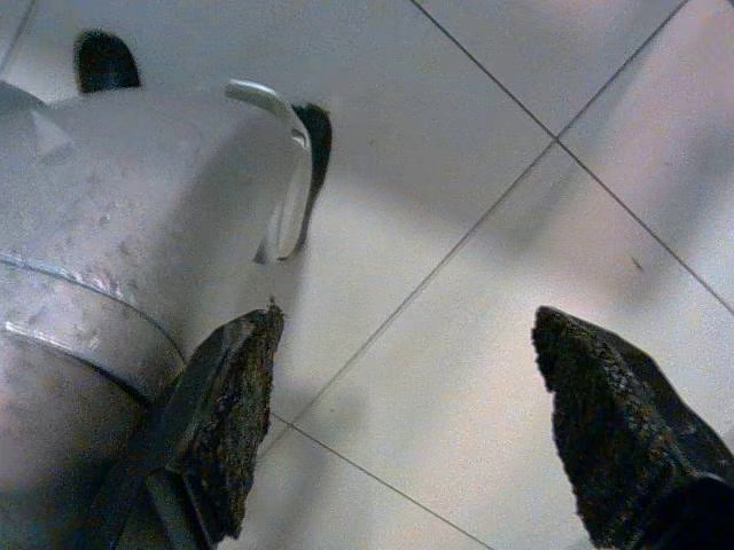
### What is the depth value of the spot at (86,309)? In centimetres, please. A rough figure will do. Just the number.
9

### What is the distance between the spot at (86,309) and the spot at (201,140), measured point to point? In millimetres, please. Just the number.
71

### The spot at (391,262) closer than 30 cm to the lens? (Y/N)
N

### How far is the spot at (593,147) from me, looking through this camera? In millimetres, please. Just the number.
561

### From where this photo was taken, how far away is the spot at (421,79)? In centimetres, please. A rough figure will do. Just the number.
54

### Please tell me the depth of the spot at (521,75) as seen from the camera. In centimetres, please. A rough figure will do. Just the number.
53

